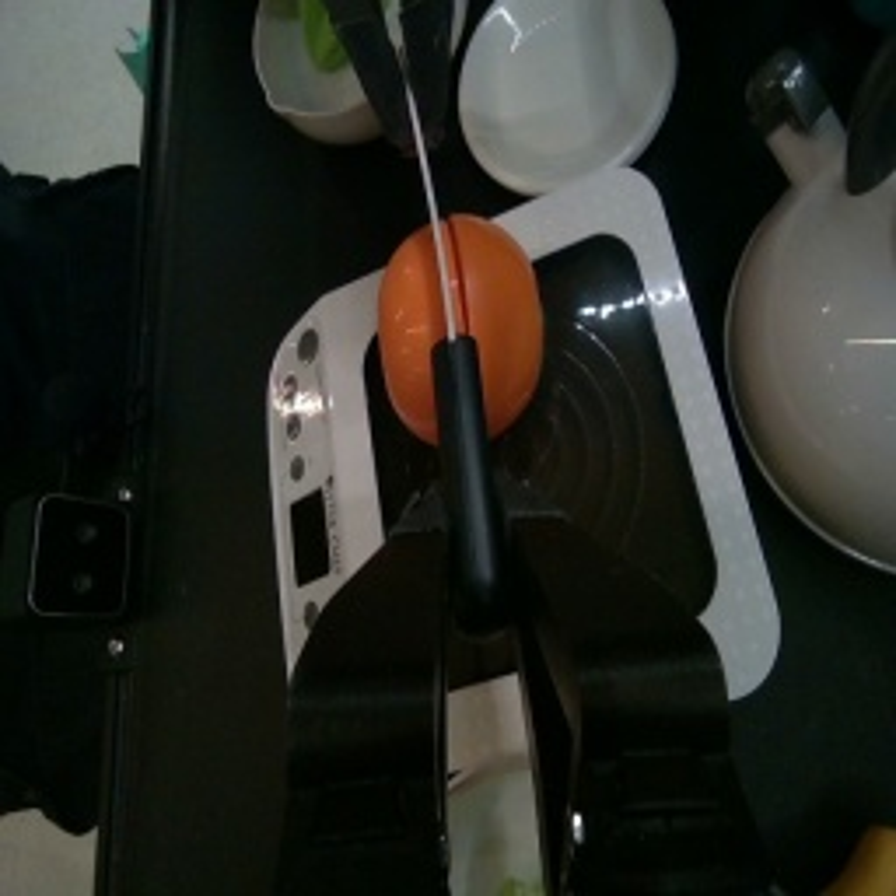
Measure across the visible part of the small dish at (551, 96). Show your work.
True span: about 9.9 cm
Edges: (460, 98), (670, 98)
Span in the image = 670 - 460 = 210 px
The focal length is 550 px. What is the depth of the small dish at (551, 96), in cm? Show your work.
Depth = focal length * true span / span in the image = 550 * 9.9 / 210 = 25.9 cm
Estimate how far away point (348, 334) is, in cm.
23.7
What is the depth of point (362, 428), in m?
0.225
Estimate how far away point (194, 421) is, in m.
0.298
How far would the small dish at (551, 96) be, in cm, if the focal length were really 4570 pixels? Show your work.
Depth = focal length * true span / span in the image = 4570 * 9.9 / 210 = 215.4 cm
